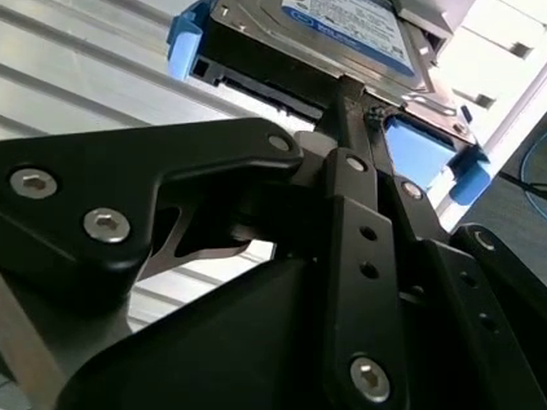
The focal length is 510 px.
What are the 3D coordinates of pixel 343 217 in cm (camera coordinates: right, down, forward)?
(1.3, 0.2, 9.3)

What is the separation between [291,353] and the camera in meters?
0.073

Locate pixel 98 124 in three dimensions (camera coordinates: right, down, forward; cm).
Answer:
(-12.1, -5.6, 36.2)

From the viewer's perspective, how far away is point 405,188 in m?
0.122

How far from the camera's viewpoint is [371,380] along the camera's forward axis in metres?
0.065

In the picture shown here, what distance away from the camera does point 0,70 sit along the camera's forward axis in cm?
34.2

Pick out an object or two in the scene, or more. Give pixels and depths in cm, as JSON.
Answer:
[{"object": "disk", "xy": [326, 16], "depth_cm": 20.2}]

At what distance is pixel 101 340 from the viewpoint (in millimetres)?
72

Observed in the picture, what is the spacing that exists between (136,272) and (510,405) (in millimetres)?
54

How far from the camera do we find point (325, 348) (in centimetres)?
6.7

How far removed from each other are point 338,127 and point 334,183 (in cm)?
3.8

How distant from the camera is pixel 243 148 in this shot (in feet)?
0.340

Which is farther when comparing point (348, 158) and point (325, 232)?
point (348, 158)

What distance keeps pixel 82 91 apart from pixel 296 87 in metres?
0.228

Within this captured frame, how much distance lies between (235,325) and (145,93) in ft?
0.971

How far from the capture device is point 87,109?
355mm

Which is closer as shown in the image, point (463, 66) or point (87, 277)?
point (87, 277)

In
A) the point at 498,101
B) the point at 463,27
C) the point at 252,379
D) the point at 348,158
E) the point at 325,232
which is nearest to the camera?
the point at 252,379
